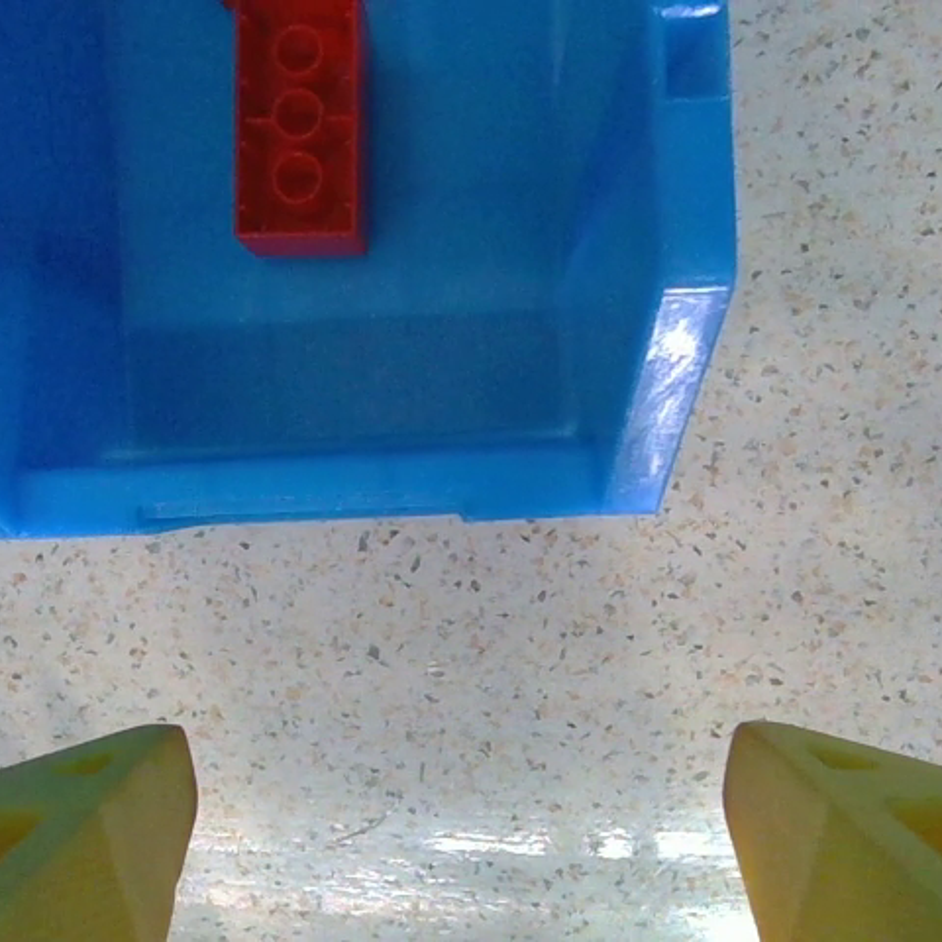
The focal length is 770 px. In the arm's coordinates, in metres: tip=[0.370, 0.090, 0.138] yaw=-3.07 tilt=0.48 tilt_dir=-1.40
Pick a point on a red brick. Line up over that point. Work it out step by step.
Red brick: pixel (297, 140)
Where the gripper would land: (479, 607)
Offset right in the image ~ -0.044 m
Offset up in the image ~ 0.123 m
Image right, in the arm's axes = (cos(yaw), sin(yaw)) = (cos(-3.07), sin(-3.07)) = (-0.997, -0.072)
Image up, in the arm's axes = (-sin(yaw), cos(yaw)) = (0.072, -0.997)
Move = offset right * image right + offset up * image up = -0.044 * (-0.997, -0.072) + 0.123 * (0.072, -0.997) = (0.053, -0.119) m
Target = tip + move = (0.370, 0.090) + (0.053, -0.119) = (0.423, -0.029) m
Distance to move = sqrt(0.053**2 + (-0.119)**2) = 0.130 m
Lined up to begin with (within 0.02 m)? 0.130 >= 0.02, so no
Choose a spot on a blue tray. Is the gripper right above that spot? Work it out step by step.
Blue tray: pixel (678, 373)
Where the gripper would land: (479, 607)
Offset right in the image ~ 0.034 m
Offset up in the image ~ 0.052 m
Image right, in the arm's axes = (cos(yaw), sin(yaw)) = (cos(-3.07), sin(-3.07)) = (-0.997, -0.072)
Image up, in the arm's axes = (-sin(yaw), cos(yaw)) = (0.072, -0.997)
Move = offset right * image right + offset up * image up = 0.034 * (-0.997, -0.072) + 0.052 * (0.072, -0.997) = (-0.030, -0.054) m
Target = tip + move = (0.370, 0.090) + (-0.030, -0.054) = (0.340, 0.036) m
Distance to move = sqrt((-0.030)**2 + (-0.054)**2) = 0.062 m
Lined up (within 0.02 m)? 0.062 >= 0.02, so no
